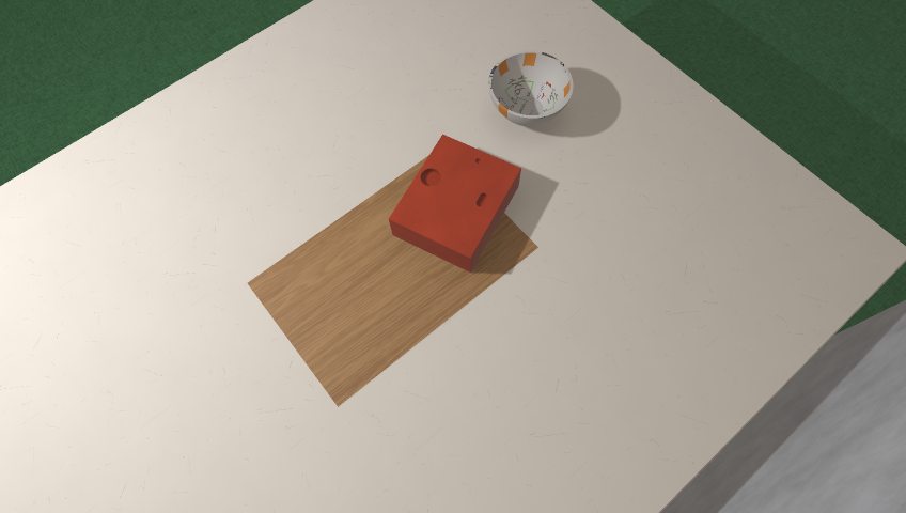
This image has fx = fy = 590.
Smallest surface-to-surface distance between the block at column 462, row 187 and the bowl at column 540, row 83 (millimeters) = 66
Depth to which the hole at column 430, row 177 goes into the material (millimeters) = 8
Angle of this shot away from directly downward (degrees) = 24
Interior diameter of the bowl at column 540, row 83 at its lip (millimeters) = 114
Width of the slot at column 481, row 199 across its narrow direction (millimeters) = 11
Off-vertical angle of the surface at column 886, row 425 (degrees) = 0
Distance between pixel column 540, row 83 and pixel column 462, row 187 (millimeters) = 233
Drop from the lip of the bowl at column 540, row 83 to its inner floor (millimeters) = 61
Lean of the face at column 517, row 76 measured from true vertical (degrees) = 30
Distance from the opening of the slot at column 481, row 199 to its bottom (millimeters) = 6
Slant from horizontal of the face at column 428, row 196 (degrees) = 0
